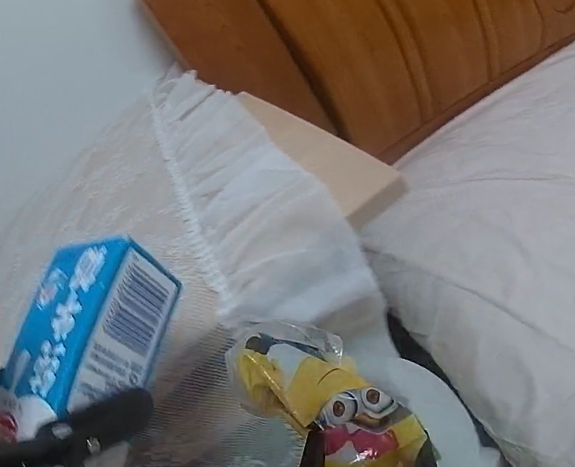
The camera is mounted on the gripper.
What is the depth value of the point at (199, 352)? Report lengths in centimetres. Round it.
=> approximately 26 centimetres
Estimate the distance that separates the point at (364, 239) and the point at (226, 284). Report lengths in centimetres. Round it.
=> approximately 46 centimetres
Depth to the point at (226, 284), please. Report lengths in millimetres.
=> approximately 280 millimetres
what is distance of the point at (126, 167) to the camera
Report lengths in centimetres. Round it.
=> approximately 53 centimetres
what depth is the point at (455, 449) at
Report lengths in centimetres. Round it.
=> approximately 50 centimetres
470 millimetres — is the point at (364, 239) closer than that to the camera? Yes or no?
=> no
